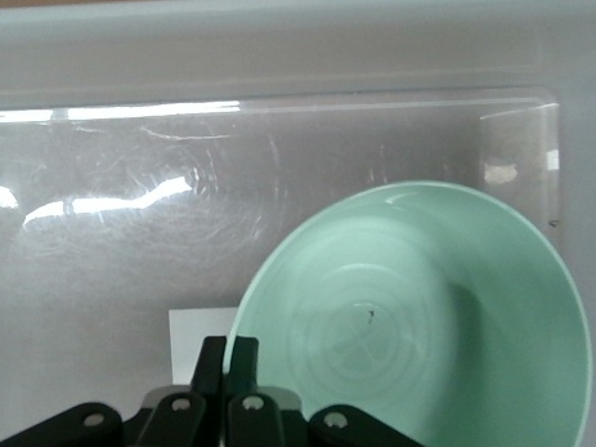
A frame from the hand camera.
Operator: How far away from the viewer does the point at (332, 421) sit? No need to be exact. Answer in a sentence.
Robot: The distance between the lens and the point at (332, 421) is 11 centimetres.
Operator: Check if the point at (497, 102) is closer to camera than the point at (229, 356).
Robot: Nope
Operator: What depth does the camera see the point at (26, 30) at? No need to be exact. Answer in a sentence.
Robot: The point at (26, 30) has a depth from the camera of 13 centimetres.
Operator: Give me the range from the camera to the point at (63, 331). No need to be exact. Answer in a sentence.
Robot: The depth of the point at (63, 331) is 23 centimetres.
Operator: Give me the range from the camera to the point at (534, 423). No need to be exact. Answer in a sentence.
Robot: Seen from the camera, the point at (534, 423) lies at a depth of 18 centimetres.
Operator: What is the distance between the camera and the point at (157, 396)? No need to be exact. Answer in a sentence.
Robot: The camera is separated from the point at (157, 396) by 13 centimetres.
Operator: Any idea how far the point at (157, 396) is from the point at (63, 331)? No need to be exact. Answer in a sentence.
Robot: A straight line from the point at (157, 396) to the point at (63, 331) would be 13 centimetres long.
